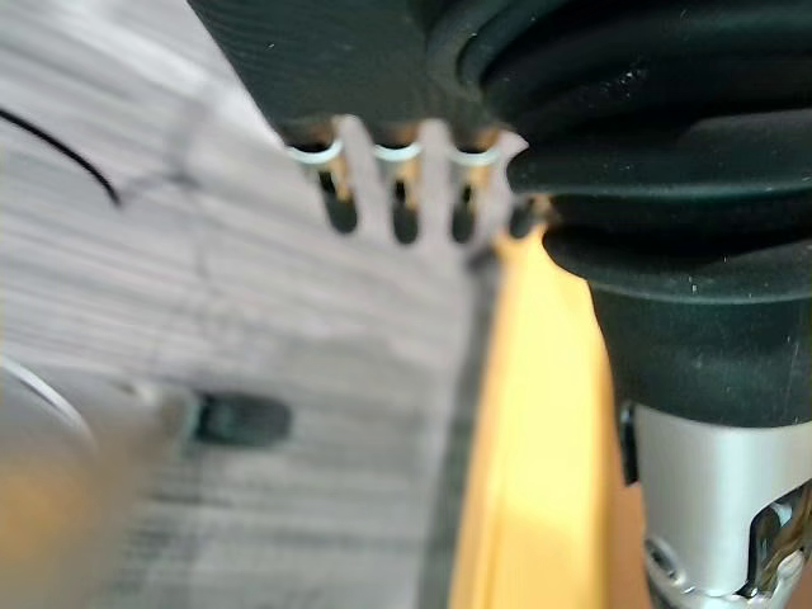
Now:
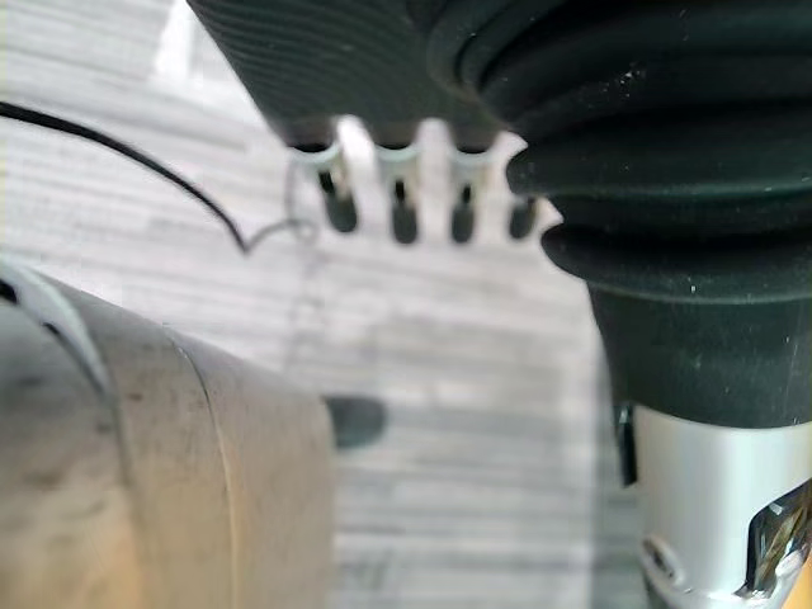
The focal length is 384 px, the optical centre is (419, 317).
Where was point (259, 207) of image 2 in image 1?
[134, 158]
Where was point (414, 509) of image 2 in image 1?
[253, 485]
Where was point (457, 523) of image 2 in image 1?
[297, 503]
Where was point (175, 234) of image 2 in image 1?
[30, 168]
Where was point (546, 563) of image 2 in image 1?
[383, 548]
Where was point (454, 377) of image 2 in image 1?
[321, 359]
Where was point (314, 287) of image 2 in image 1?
[181, 249]
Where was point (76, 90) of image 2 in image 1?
out of view
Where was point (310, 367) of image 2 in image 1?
[161, 329]
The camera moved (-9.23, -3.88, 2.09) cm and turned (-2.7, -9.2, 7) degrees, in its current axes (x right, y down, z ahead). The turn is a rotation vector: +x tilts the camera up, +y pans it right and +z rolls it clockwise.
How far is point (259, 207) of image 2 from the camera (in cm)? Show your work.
In image 1: (134, 158)
Lens distortion: small
Without the rotation = (134, 158) rotated by (2.7, 9.2, -7) degrees = (200, 183)
Disparity in x = 200 - 259 = -59 px
Pixels from centre = 200 - 419 = -219 px
Depth = (focal length * move right - pixels from centre * move ahead) / disparity = (384 * (-9.23) - (-219) * 2.09) / (-59) = (-3544.32 - (-457.71)) / (-59) = -3086.61 / (-59) = 52.3 cm
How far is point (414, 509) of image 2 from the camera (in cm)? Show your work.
In image 1: (253, 485)
Lens distortion: small
Without the rotation = (253, 485) rotated by (2.7, 9.2, -7) degrees = (343, 470)
Disparity in x = 343 - 414 = -71 px
Pixels from centre = 343 - 419 = -76 px
Depth = (focal length * move right - pixels from centre * move ahead) / disparity = (384 * (-9.23) - (-76) * 2.09) / (-71) = (-3544.32 - (-158.84)) / (-71) = -3385.48 / (-71) = 47.7 cm
